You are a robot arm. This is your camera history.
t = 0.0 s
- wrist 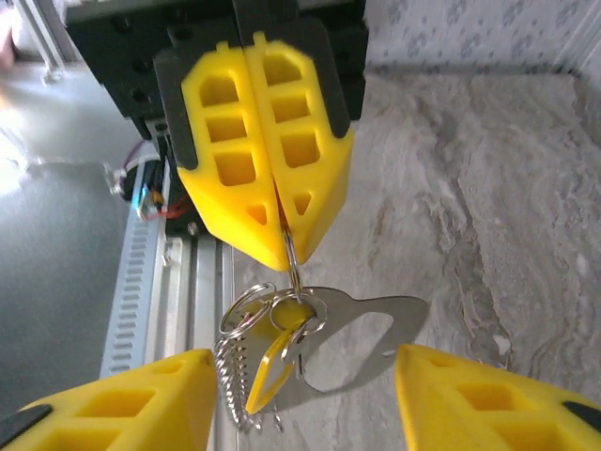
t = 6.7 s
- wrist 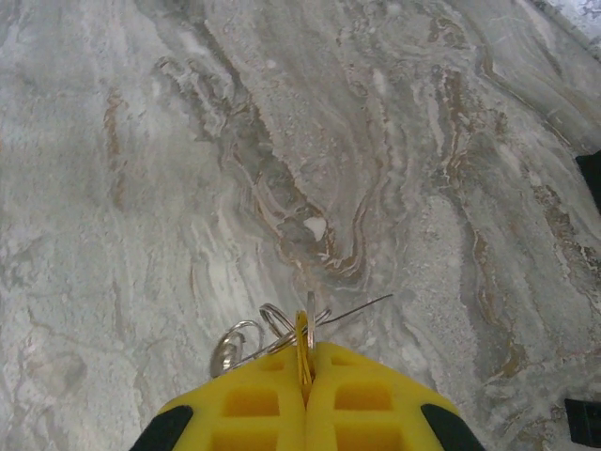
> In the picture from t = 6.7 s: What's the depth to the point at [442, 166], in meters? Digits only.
0.359
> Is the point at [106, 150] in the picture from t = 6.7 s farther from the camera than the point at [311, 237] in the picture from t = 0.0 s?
Yes.
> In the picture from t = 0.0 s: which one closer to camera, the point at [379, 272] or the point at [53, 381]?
point at [53, 381]
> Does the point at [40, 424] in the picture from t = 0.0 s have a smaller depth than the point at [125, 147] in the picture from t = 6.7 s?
Yes.
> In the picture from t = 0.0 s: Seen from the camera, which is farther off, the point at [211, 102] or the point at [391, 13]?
point at [391, 13]
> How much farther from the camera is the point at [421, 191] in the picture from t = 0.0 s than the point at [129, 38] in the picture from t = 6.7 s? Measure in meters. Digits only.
0.169
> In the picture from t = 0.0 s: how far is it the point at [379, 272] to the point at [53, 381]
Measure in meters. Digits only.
0.360
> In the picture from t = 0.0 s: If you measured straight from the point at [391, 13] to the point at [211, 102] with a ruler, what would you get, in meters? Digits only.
0.689
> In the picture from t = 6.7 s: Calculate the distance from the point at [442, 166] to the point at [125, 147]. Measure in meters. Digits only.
0.296
